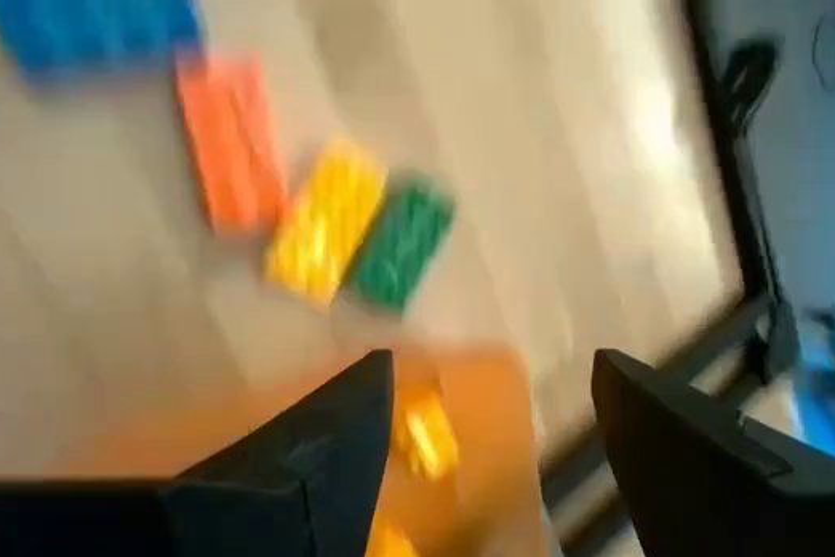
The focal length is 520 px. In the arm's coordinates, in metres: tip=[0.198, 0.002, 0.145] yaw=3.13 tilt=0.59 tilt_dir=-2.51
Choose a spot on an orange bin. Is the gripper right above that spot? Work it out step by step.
Orange bin: pixel (477, 384)
Spot straight below the gripper: (317, 320)
Offset right in the image ≈ 0.072 m
Offset up in the image ≈ -0.032 m
Image right, in the arm's axes = (cos(yaw), sin(yaw)) = (cos(3.13), sin(3.13)) = (-1.000, 0.012)
Image up, in the arm's axes = (-sin(yaw), cos(yaw)) = (-0.012, -1.000)
Move = offset right * image right + offset up * image up = 0.072 * (-1.000, 0.012) + (-0.032) * (-0.012, -1.000) = (-0.072, 0.033) m
New position = tip + move = (0.198, 0.002) + (-0.072, 0.033) = (0.126, 0.035) m
Distance to move = sqrt((-0.072)^2 + 0.033^2) = 0.079 m
Lined up (within 0.02 m)? 0.079 >= 0.02, so no
